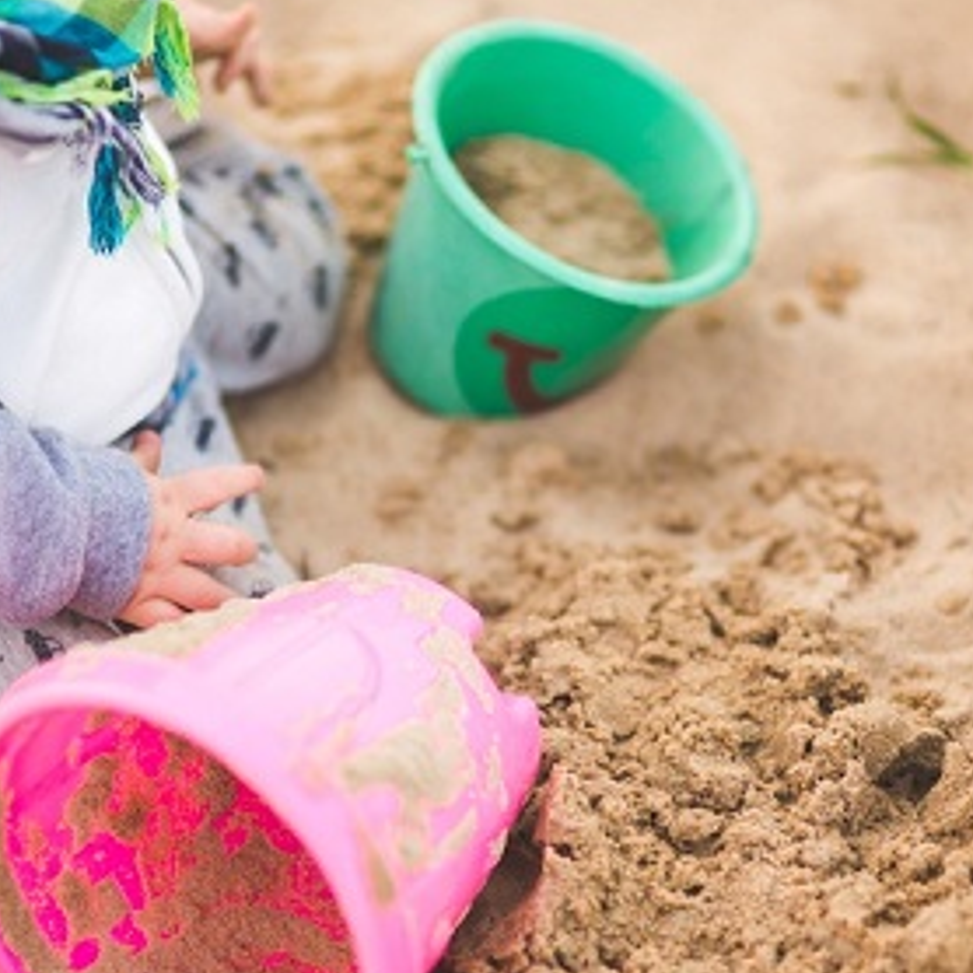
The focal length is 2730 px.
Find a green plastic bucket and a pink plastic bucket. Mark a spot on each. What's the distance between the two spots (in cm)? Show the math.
Green plastic bucket: at (512, 285), depth ≈ 113.4 cm
Pink plastic bucket: at (243, 834), depth ≈ 101.1 cm
Difference across the image ≈ 23.8 cm
Depth difference = 113.4 - 101.1 = 12.3 cm
Total distance = sqrt(difference across the image^2 + depth difference^2) = sqrt(23.8^2 + 12.3^2) = 26.8 cm
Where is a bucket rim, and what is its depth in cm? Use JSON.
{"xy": [537, 253], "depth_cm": 111.6}
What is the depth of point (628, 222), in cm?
124.1
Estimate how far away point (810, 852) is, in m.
0.981
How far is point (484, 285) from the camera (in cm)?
114.2
